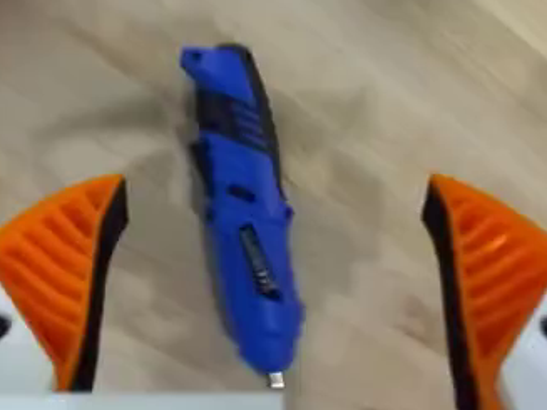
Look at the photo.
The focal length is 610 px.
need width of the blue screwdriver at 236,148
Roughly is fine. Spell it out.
Fifty-one millimetres

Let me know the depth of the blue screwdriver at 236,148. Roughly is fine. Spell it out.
Three hundred sixty-one millimetres

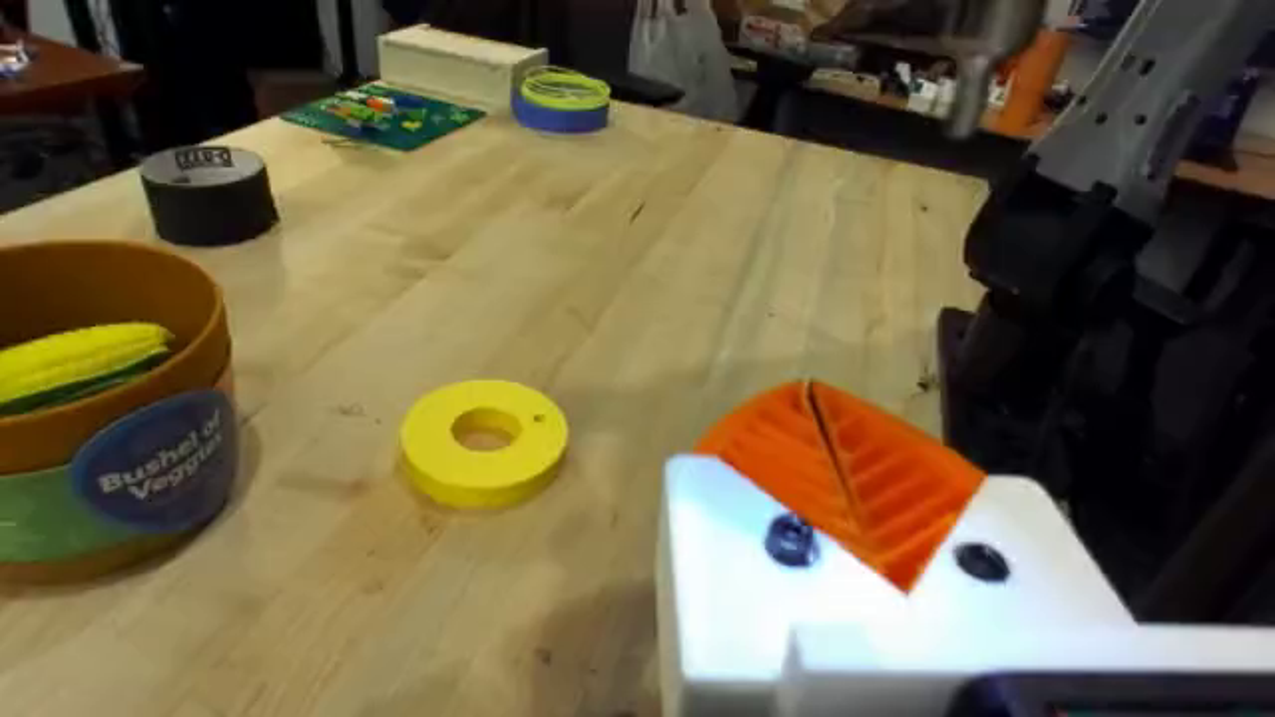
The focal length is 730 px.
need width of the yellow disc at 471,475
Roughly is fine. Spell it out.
Eighty-five millimetres

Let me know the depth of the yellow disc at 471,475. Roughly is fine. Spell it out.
Three hundred sixty-three millimetres

